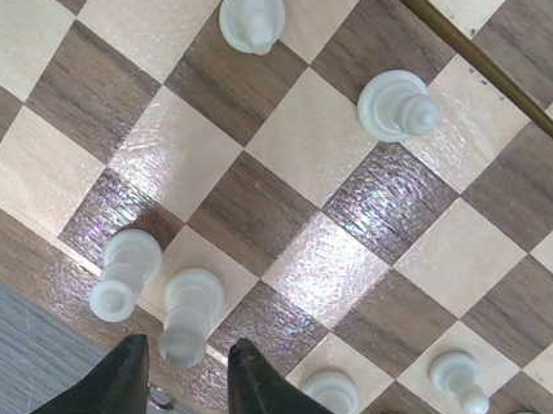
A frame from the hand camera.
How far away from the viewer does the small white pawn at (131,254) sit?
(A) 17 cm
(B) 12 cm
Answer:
A
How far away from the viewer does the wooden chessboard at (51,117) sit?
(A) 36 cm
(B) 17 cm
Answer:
B
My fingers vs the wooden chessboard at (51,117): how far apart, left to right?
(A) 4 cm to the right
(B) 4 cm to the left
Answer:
B
